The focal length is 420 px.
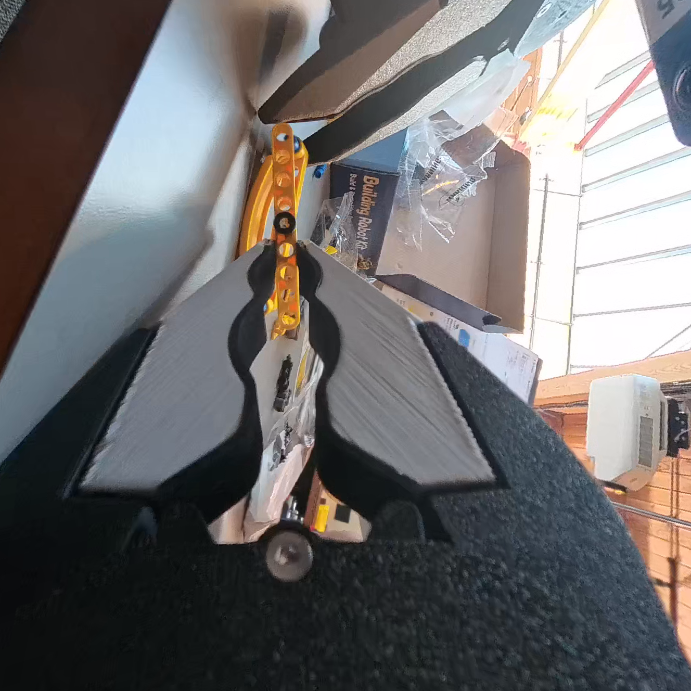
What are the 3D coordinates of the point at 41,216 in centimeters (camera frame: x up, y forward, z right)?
(2.2, 6.3, -5.2)

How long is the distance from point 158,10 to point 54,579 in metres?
0.098

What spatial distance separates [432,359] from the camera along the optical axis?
0.091 meters

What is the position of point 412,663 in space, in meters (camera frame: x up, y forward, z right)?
(-0.032, 0.050, 0.006)

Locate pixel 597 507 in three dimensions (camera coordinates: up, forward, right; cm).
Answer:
(-2.2, 7.1, 3.6)

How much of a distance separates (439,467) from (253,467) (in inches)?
1.28

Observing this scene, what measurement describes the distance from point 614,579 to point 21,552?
77 millimetres

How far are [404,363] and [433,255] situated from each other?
1.878ft

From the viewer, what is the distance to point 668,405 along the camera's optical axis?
322.0cm

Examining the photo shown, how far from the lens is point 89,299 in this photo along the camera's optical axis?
0.076 m

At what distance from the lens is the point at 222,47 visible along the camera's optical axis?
0.099m

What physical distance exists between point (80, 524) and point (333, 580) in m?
0.036

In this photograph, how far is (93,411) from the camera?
0.235 ft

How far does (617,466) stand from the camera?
3.143m

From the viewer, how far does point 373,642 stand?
0.165 ft

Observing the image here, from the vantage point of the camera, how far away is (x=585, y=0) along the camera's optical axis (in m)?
0.172

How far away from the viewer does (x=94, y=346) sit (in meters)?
0.082
